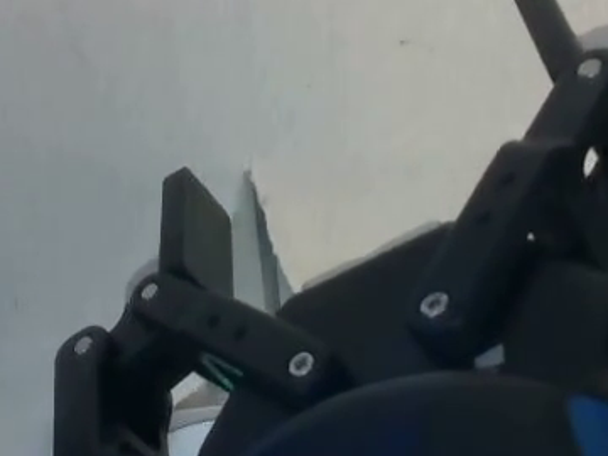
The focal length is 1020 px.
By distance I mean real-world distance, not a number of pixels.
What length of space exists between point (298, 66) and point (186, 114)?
5.9cm

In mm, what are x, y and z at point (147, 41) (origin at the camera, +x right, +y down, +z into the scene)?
(-71, -85, 468)

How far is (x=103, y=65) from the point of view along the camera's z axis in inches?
18.62

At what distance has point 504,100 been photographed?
51.1 centimetres

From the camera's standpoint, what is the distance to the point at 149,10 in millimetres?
458

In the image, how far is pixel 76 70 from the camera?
47.3 centimetres

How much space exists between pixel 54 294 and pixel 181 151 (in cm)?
12.0

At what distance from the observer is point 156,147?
50.5 cm

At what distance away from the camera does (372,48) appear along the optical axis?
1.588 ft

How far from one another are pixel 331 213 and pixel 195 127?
90mm

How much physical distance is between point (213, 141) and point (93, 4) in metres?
0.09

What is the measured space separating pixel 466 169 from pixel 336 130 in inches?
2.89

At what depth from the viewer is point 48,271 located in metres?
0.55

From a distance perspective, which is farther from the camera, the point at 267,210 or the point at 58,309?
the point at 58,309

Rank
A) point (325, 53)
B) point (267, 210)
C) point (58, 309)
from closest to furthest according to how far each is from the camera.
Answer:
1. point (325, 53)
2. point (267, 210)
3. point (58, 309)

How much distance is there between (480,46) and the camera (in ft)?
1.61

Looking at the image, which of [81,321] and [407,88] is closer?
[407,88]

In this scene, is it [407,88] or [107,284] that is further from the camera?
[107,284]

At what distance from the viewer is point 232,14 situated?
0.46 meters

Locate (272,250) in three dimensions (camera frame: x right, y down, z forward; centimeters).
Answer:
(-1.7, 1.2, 54.8)

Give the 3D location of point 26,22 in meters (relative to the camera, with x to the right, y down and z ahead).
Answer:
(-0.124, -0.092, 0.455)

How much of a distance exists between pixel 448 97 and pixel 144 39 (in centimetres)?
14.9

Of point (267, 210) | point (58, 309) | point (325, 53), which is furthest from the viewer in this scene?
point (58, 309)
